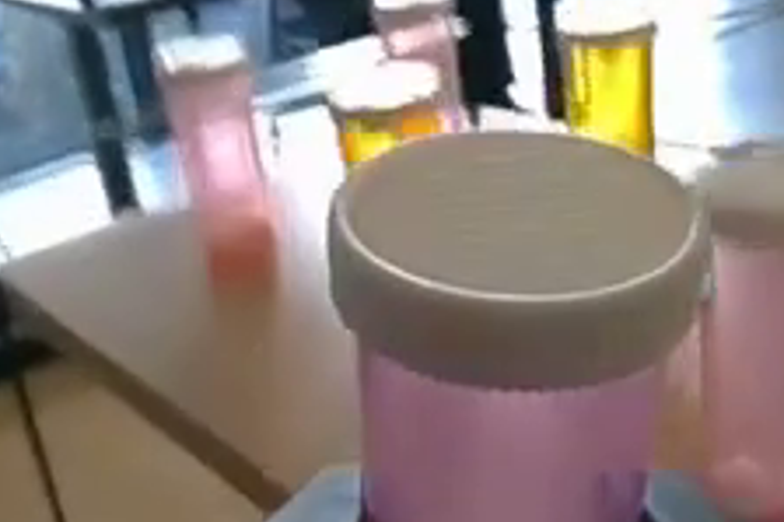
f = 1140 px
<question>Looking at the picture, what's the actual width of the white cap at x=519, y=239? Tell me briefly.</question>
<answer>Just about 2.6 cm.</answer>
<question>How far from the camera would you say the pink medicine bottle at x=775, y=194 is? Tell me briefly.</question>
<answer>16.8 cm or so.</answer>
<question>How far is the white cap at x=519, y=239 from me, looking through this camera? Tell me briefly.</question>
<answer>Around 7.8 cm.</answer>
